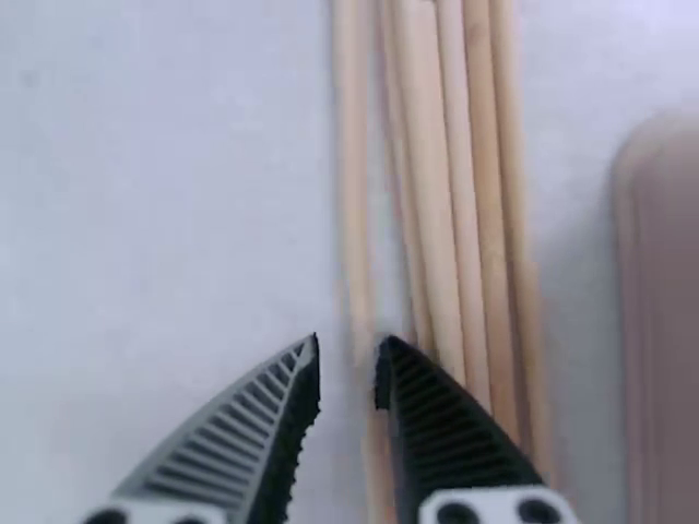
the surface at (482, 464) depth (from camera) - 8.6 centimeters
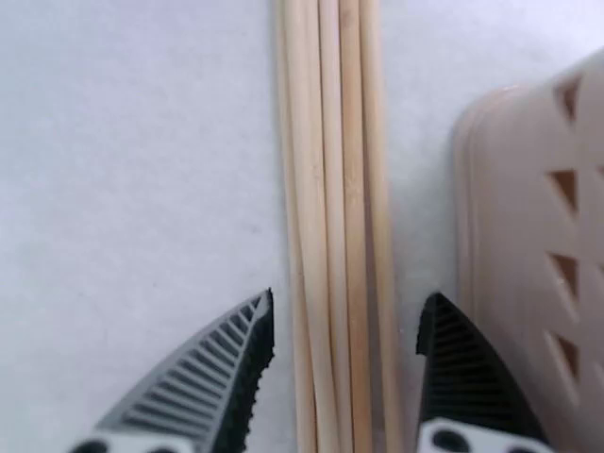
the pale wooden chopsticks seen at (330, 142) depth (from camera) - 12.9 centimeters
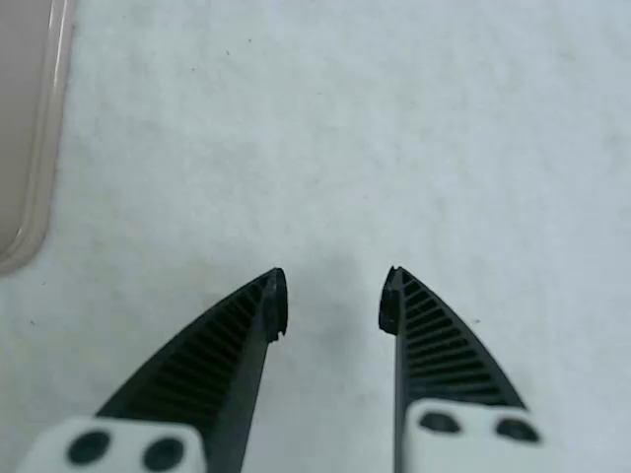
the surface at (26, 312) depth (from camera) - 19.5 centimeters
